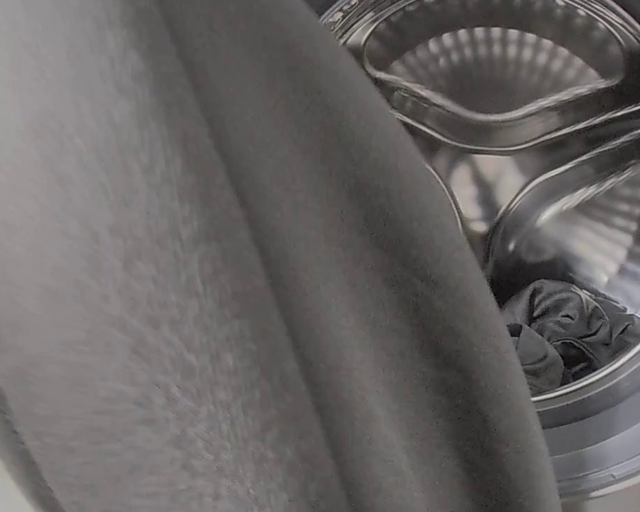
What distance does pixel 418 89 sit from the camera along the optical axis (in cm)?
43.1

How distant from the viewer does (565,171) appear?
14.56 inches

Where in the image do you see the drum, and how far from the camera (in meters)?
(562,181), 0.373 meters

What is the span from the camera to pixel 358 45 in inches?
17.23

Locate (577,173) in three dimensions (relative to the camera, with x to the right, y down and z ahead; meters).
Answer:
(0.277, -0.104, 0.367)

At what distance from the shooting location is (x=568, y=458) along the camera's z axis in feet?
0.537

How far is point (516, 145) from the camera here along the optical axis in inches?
15.00

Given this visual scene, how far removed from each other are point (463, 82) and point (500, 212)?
15.1 centimetres

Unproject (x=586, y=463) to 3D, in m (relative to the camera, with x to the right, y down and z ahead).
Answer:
(0.152, 0.100, 0.156)

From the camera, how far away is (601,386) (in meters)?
0.195

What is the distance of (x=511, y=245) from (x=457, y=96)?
17.6 centimetres

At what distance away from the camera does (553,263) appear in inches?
15.57

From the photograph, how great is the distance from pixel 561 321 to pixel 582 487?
20.8 cm

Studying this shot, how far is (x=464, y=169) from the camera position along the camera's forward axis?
0.413 m
